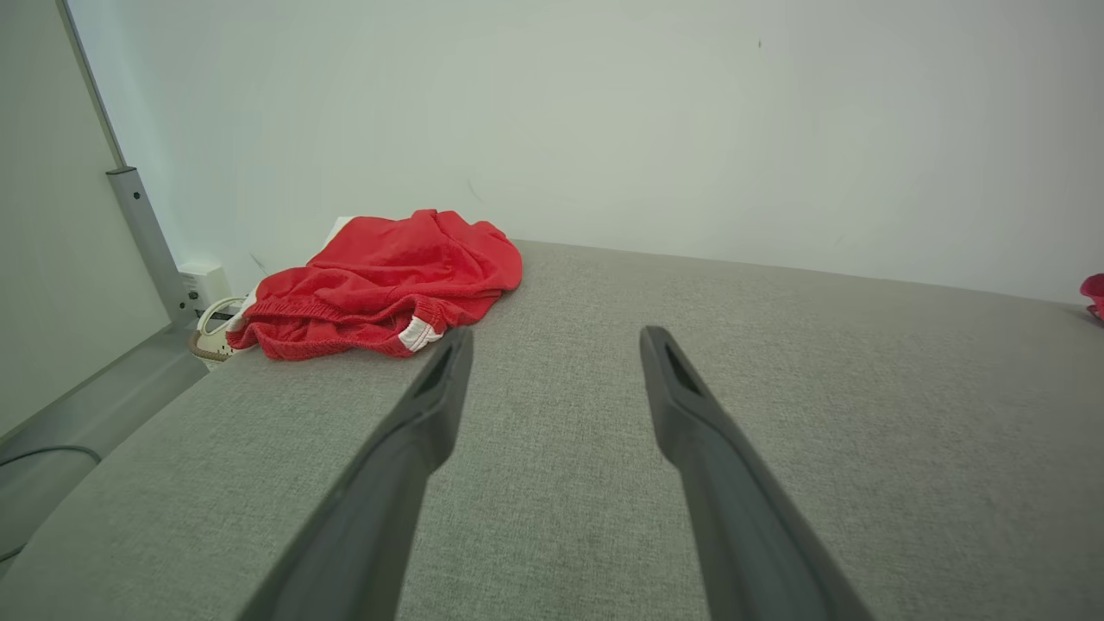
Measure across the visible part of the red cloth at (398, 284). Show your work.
True size ≈ 21.9 cm
Endpoints: (256, 301), (521, 271)
Size in the image = √((521 - 256)² + (301 - 271)²) = 267 px
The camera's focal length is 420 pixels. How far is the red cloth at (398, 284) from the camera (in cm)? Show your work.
Depth = focal length × true size / size in the image = 420 × 21.9 / 267 = 34.4 cm
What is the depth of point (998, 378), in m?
0.28
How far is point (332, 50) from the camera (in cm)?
60.2
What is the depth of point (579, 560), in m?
0.18
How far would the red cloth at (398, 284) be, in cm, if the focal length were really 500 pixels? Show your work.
Depth = focal length × true size / size in the image = 500 × 21.9 / 267 = 41.0 cm
